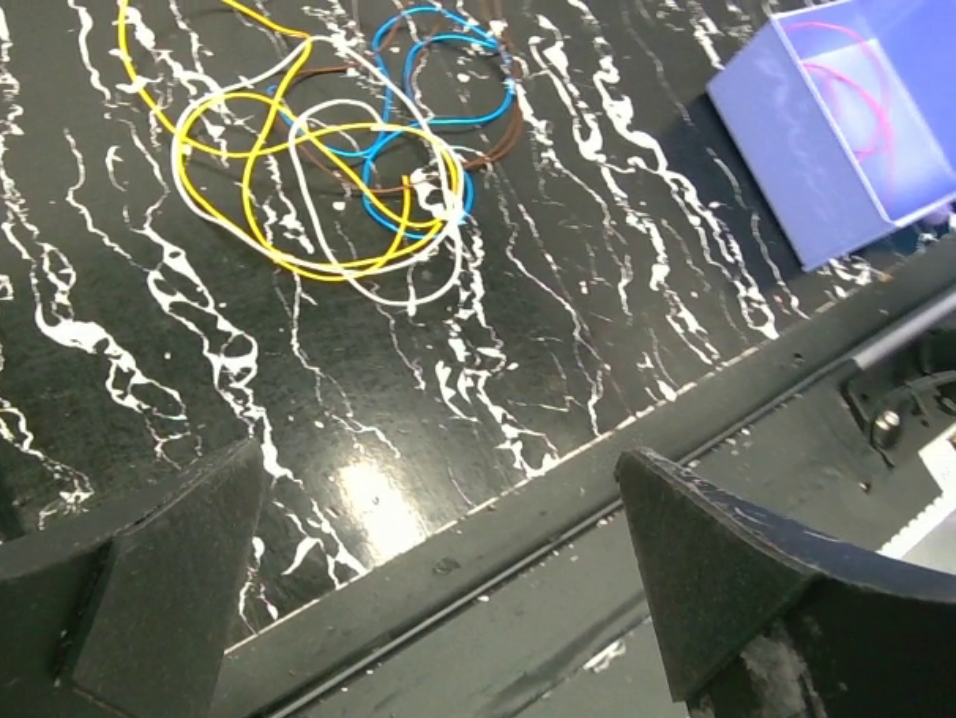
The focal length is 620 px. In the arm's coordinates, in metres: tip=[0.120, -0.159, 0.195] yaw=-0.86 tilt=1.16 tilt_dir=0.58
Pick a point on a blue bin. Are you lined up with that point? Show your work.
Blue bin: pixel (803, 130)
Going straight down, the gripper lands at: (346, 513)
Error right in the image ≈ 0.294 m
Error up in the image ≈ 0.266 m
Image right, in the arm's axes = (cos(yaw), sin(yaw)) = (cos(-0.86), sin(-0.86)) = (0.652, -0.758)
Image up, in the arm's axes = (-sin(yaw), cos(yaw)) = (0.758, 0.652)
Move = error right × image right + error up × image up = 0.294 × (0.652, -0.758) + 0.266 × (0.758, 0.652) = (0.393, -0.049) m
New position = tip + move = (0.120, -0.159) + (0.393, -0.049) = (0.513, -0.208) m
Distance to move = √(0.393² + (-0.049)²) = 0.396 m
Lined up (within 0.02 m)? 0.396 ≥ 0.02, so no
